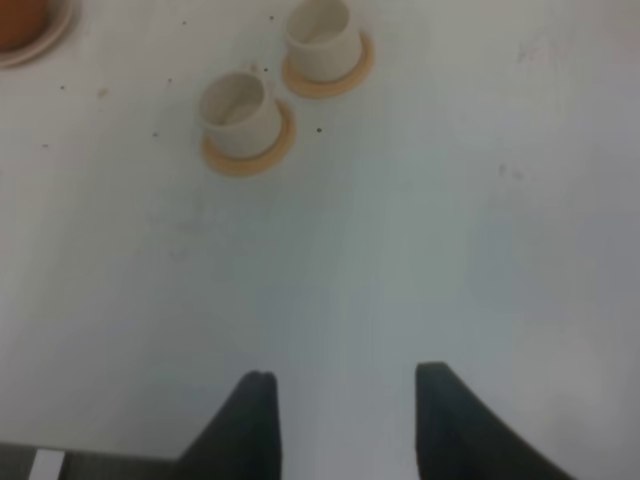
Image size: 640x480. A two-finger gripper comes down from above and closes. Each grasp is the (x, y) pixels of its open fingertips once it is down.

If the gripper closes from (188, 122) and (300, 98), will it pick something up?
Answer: Yes

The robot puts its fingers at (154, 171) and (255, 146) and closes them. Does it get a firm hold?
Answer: No

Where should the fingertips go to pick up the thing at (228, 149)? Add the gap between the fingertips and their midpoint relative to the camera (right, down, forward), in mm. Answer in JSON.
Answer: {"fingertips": [[193, 141], [293, 108]], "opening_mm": 79, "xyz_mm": [-55, -88, 449]}

